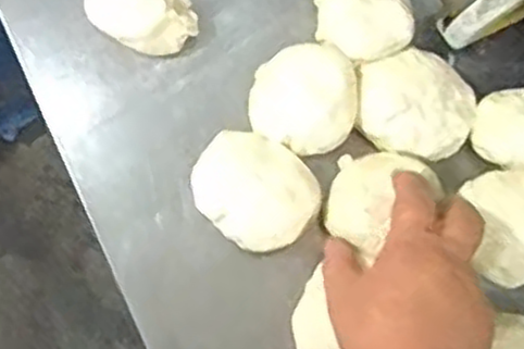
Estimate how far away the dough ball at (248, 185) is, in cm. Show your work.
Endpoints: (204, 149), (303, 232)
Real span ≈ 8.3 cm
Span in the image = √((303 - 204)² + (232 - 149)²) = 129 px
Focal length ≈ 800 px
Depth = focal length × real span / span in the image = 800 × 8.3 / 129 = 51.5 cm
